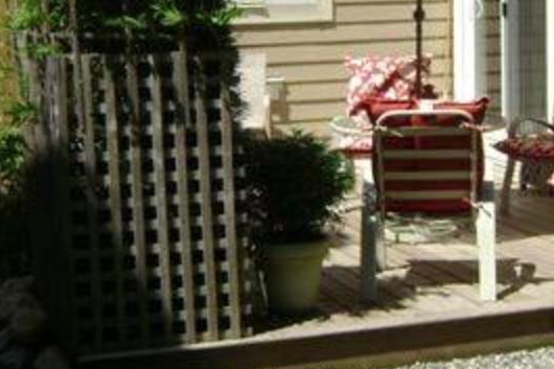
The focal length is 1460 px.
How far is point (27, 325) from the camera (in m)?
5.801
